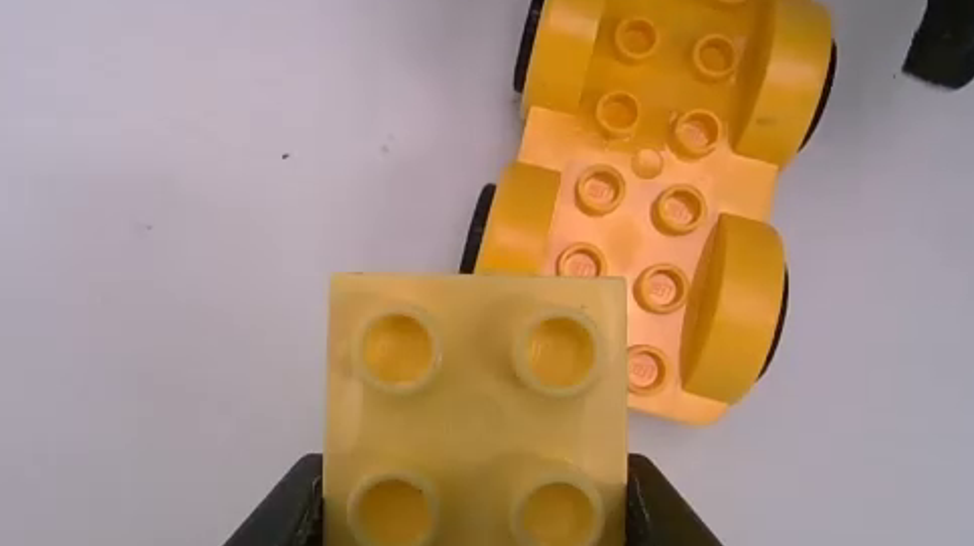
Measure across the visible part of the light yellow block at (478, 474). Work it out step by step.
Real size ≈ 3.2 cm
Endpoints: (325, 473), (626, 476)
Apparent size = √((626 - 325)² + (476 - 473)²) = 301 px
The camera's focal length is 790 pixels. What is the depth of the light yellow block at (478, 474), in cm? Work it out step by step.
Distance = focal length × real size / apparent size = 790 × 3.2 / 301 = 8.4 cm
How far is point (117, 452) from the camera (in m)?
0.17
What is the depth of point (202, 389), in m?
0.17
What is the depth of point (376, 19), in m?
0.19
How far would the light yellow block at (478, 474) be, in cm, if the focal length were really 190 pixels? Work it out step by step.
Distance = focal length × real size / apparent size = 190 × 3.2 / 301 = 2.0 cm
